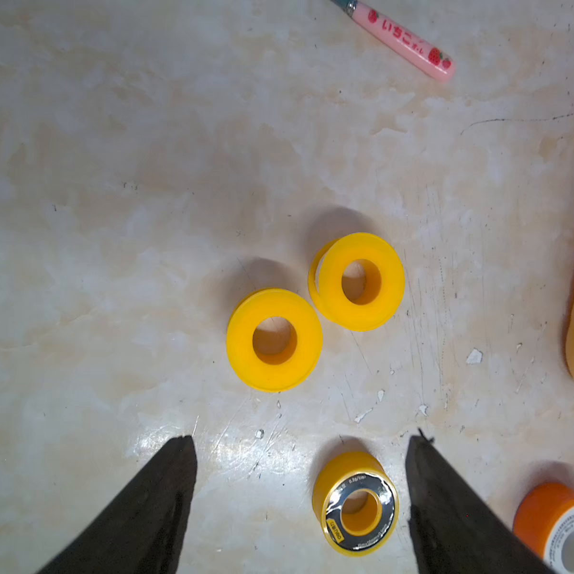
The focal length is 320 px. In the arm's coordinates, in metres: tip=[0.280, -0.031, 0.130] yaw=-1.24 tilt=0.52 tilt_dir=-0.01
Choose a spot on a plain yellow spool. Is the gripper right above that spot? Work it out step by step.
Plain yellow spool: at (271, 373)
Spot straight below the gripper: (261, 373)
Offset right in the image ≈ 0.006 m
Offset up in the image ≈ 0.000 m
Image right, in the arm's axes = (cos(yaw), sin(yaw)) = (cos(-1.24), sin(-1.24)) = (0.325, -0.946)
Image up, in the arm's axes = (-sin(yaw), cos(yaw)) = (0.946, 0.325)
Move = offset right × image right + offset up × image up = 0.006 × (0.325, -0.946) + 0.000 × (0.946, 0.325) = (0.002, -0.006) m
New position = tip + move = (0.280, -0.031) + (0.002, -0.006) = (0.282, -0.037) m
Length of the move = √(0.002² + (-0.006)²) = 0.006 m
Lined up (within 0.02 m)? 0.006 < 0.02, so yes
